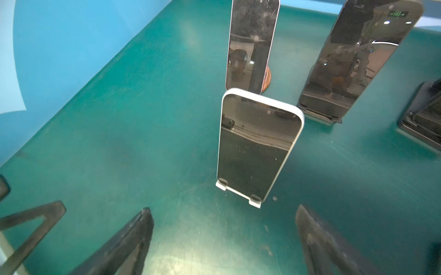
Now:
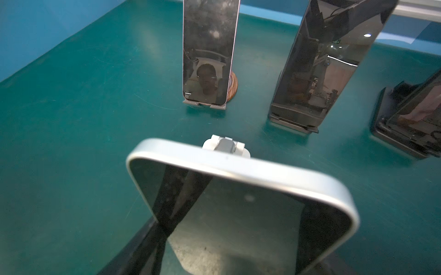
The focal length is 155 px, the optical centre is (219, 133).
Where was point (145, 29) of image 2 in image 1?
[191, 27]
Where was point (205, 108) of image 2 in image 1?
hidden
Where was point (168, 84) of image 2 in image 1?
[212, 77]
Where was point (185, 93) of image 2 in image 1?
[228, 86]
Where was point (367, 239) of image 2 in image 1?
[373, 210]
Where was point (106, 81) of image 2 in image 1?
[165, 74]
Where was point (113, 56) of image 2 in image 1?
[168, 53]
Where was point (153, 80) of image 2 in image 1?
[200, 73]
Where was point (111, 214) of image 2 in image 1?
[177, 170]
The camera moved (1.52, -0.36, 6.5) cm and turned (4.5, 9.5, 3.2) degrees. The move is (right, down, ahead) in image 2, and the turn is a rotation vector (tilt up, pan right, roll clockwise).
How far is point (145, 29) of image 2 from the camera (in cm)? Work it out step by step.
Match in image 1: (191, 27)
Lens distortion: small, but non-square pixels can throw off triangulation
Depth by eye ≈ 39.1 cm
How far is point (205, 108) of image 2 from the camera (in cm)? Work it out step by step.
Match in image 1: hidden, so can't triangulate
Depth by eye ≈ 26.5 cm
